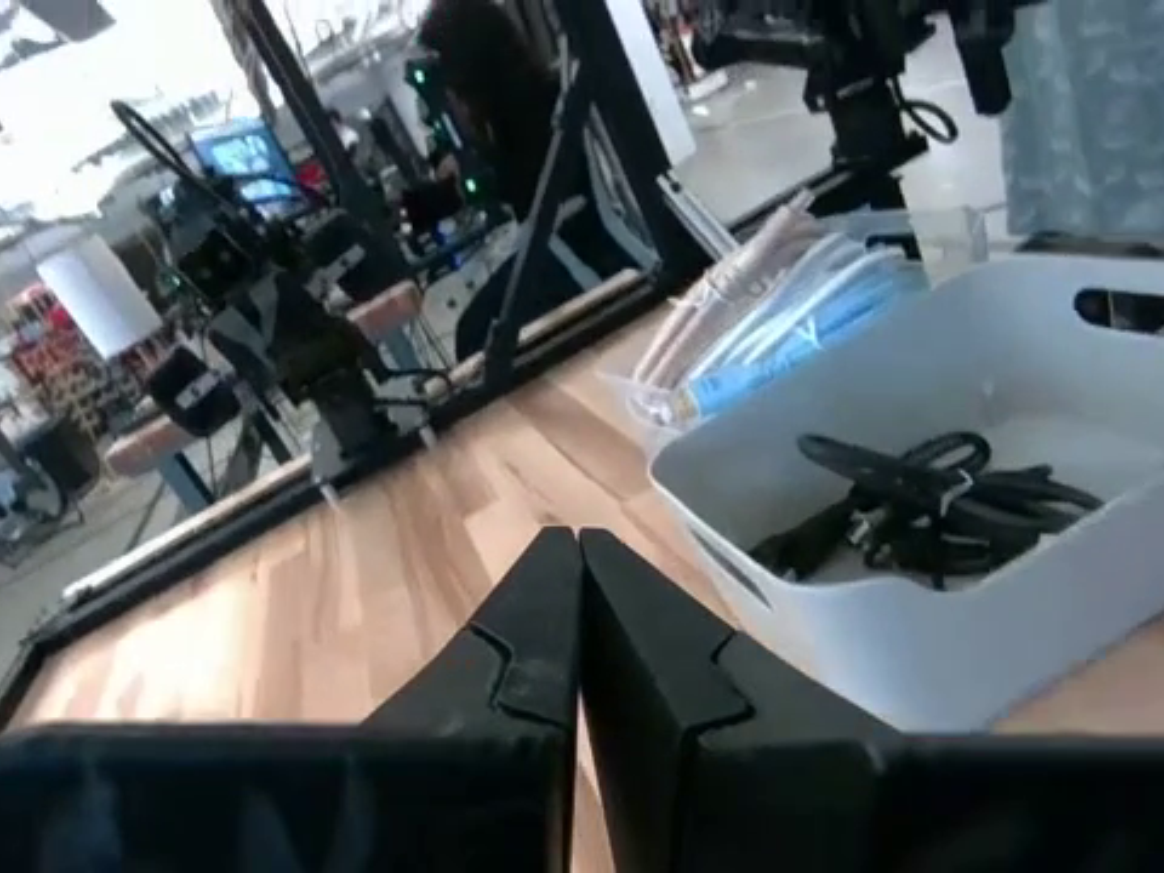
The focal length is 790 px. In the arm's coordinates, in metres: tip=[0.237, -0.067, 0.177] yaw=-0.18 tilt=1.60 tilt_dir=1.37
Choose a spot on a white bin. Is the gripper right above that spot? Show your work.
White bin: at (1087, 415)
Going straight down, the gripper lands: below the picture
Gap right in the picture ≈ 0.201 m
Gap up in the picture ≈ 0.232 m
Picture right, in the arm's axes = (cos(yaw), sin(yaw)) = (cos(-0.18), sin(-0.18)) = (0.984, -0.179)
Picture up, in the arm's axes = (-sin(yaw), cos(yaw)) = (0.179, 0.984)
Move = gap right * picture right + gap up * picture up = 0.201 * (0.984, -0.179) + 0.232 * (0.179, 0.984) = (0.239, 0.192) m
New position = tip + move = (0.237, -0.067) + (0.239, 0.192) = (0.476, 0.125) m
Distance to move = sqrt(0.239^2 + 0.192^2) = 0.307 m
Lined up (within 0.02 m)? 0.307 >= 0.02, so no
